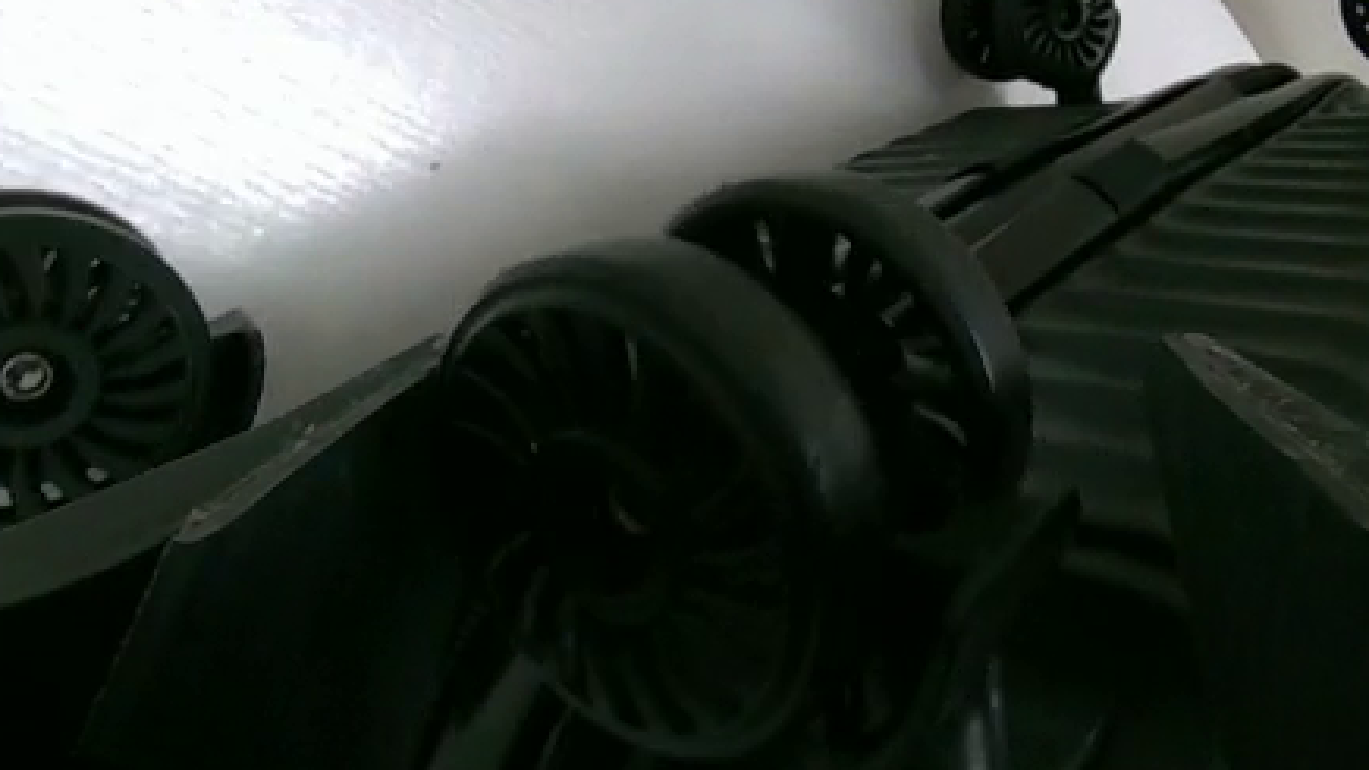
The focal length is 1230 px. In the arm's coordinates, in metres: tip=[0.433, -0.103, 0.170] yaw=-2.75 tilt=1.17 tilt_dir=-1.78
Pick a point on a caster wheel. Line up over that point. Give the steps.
Caster wheel: at (657, 438)
Where the gripper would land: (232, 312)
Gap right in the image ≈ -0.037 m (measured in the arm's xy plane; from this camera angle, the point appears right of the landing spot)
Gap up in the image ≈ -0.001 m
Image right, in the arm's axes = (cos(yaw), sin(yaw)) = (cos(-2.75), sin(-2.75)) = (-0.924, -0.382)
Image up, in the arm's axes = (-sin(yaw), cos(yaw)) = (0.382, -0.924)
Move = gap right * image right + gap up * image up = -0.037 * (-0.924, -0.382) + (-0.001) * (0.382, -0.924) = (0.034, 0.015) m
Goal = tip + move = (0.433, -0.103) + (0.034, 0.015) = (0.467, -0.088) m
Length of the move = sqrt(0.034^2 + 0.015^2) = 0.037 m
Lined up before the move (within 0.02 m)? 0.037 >= 0.02, so no
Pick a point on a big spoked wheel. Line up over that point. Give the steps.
Big spoked wheel: at (880, 281)
Where the gripper would land: (232, 312)
Gap right in the image ≈ -0.018 m (measured in the arm's xy plane; from this camera angle, the point appears right of the landing spot)
Gap up in the image ≈ 0.013 m
Image right, in the arm's axes = (cos(yaw), sin(yaw)) = (cos(-2.75), sin(-2.75)) = (-0.924, -0.382)
Image up, in the arm's axes = (-sin(yaw), cos(yaw)) = (0.382, -0.924)
Move = gap right * image right + gap up * image up = -0.018 * (-0.924, -0.382) + 0.013 * (0.382, -0.924) = (0.022, -0.005) m
Goal = tip + move = (0.433, -0.103) + (0.022, -0.005) = (0.455, -0.108) m
Length of the move = sqrt(0.022^2 + (-0.005)^2) = 0.023 m
Lined up before the move (within 0.02 m)? 0.023 >= 0.02, so no
